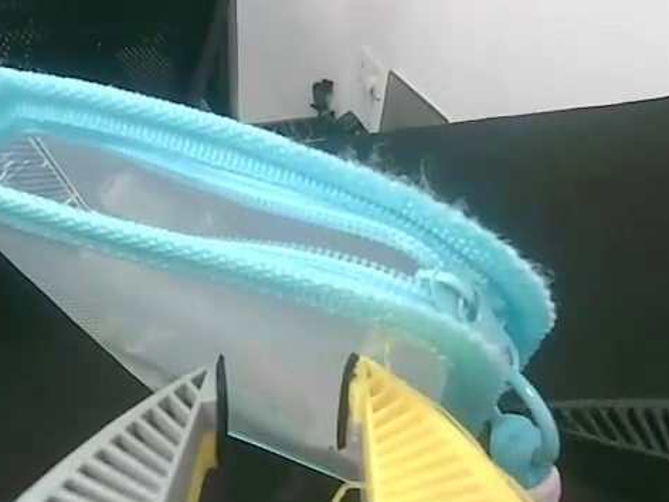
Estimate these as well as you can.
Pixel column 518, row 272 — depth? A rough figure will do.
0.13 meters

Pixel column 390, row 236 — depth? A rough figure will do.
0.13 meters

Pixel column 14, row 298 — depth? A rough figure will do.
0.39 meters

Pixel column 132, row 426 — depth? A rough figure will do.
0.11 meters

